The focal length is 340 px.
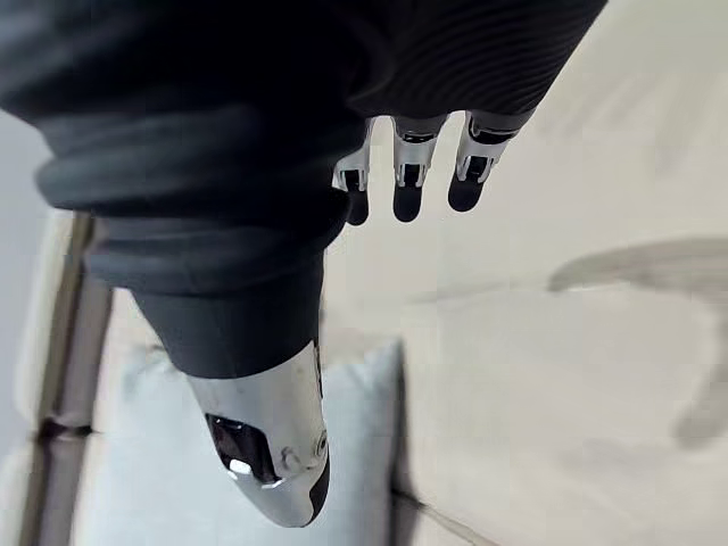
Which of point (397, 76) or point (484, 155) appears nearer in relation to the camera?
point (397, 76)

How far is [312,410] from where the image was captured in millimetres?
76

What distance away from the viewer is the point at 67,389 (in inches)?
28.93

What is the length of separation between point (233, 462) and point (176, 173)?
61 mm

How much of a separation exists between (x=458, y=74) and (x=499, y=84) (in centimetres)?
1.1

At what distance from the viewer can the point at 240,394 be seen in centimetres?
6.6

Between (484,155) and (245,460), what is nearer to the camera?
(245,460)

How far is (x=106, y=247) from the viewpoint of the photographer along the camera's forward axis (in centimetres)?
5.5

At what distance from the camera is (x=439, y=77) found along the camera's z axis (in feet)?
0.202

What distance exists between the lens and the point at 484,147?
0.423 ft

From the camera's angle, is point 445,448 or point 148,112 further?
point 445,448

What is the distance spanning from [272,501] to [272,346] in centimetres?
4.4

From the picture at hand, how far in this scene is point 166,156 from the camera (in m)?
0.044

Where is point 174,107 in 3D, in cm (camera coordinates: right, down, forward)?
(-2.2, -2.2, 4.1)

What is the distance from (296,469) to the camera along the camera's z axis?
0.079 metres

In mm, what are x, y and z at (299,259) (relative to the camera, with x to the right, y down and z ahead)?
(-9, -5, 58)

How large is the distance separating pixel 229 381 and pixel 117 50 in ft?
0.169

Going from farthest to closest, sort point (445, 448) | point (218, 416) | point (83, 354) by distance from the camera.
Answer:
point (83, 354) > point (445, 448) > point (218, 416)

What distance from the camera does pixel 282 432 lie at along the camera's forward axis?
7.3cm

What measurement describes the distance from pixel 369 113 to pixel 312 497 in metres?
0.088

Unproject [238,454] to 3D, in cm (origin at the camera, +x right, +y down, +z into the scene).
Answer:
(-2.5, 3.6, 7.4)

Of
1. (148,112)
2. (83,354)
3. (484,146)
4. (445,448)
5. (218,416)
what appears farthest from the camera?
(83,354)

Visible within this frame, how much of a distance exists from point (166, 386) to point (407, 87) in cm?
55.4
